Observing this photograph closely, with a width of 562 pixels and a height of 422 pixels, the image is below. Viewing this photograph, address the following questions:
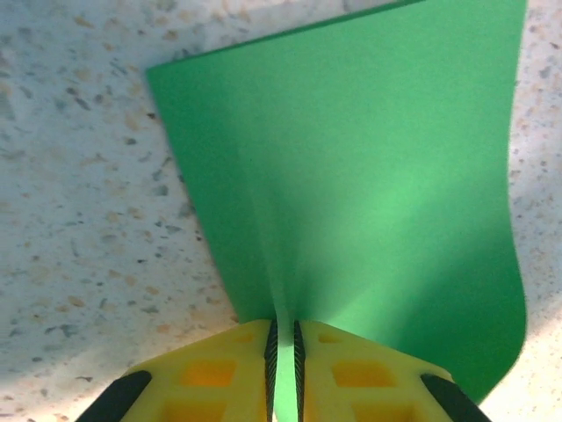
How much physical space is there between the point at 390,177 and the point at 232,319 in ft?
0.182

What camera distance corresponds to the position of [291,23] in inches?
2.65

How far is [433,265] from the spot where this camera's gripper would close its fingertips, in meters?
0.052

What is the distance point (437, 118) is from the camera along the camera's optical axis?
0.282ft

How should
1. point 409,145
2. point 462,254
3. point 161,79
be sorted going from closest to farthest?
point 161,79, point 409,145, point 462,254

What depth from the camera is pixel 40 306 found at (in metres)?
0.070

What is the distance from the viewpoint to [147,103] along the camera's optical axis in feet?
0.206

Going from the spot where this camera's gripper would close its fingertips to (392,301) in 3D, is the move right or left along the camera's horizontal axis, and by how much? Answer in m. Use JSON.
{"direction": "right", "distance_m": 0.034}

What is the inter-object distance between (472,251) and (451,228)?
1.7 centimetres

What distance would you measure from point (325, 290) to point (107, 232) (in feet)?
0.182

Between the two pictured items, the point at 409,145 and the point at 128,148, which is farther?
the point at 409,145

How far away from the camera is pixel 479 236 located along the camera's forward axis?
0.370 ft

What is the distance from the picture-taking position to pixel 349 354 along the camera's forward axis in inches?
2.77

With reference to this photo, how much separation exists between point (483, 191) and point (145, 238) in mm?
98

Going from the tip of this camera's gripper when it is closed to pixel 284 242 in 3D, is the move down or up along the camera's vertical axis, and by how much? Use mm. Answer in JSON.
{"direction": "up", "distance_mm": 27}

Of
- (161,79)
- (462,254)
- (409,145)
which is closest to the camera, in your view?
(161,79)

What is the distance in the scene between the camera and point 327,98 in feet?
0.236

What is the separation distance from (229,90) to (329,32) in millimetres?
24

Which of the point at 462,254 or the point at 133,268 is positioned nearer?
the point at 133,268

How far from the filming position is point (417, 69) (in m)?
0.078

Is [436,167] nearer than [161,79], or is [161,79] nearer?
[161,79]

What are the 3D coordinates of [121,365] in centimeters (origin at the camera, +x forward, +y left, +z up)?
(8.3, 3.9, -3.8)

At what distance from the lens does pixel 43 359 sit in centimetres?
7.4

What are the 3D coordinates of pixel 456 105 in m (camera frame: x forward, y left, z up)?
(0.087, -0.045, 0.027)

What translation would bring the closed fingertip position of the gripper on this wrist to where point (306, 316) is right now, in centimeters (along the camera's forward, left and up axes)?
(0.1, -0.6, 0.5)

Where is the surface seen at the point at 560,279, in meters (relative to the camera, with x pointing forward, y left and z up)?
(0.161, -0.133, -0.033)

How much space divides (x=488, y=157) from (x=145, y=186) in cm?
9.5
